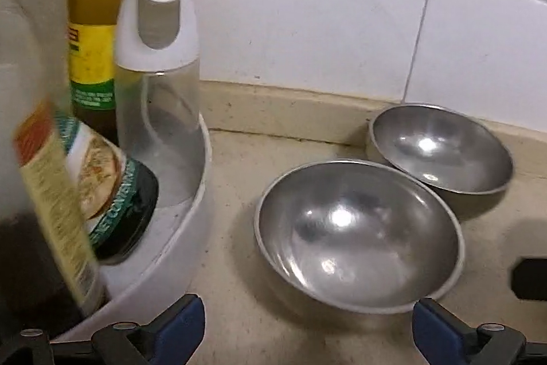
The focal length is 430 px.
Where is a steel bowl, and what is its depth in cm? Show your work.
Pixel: (358, 237)
Edges: (256, 237), (462, 237)
Apparent size = 462 - 256 = 206 px
Physical size ≈ 11.9 cm
Depth = focal length * physical size / apparent size = 430 * 11.9 / 206 = 24.8 cm
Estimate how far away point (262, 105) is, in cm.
36.4
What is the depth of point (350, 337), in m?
0.227
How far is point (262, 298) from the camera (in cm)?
24.0
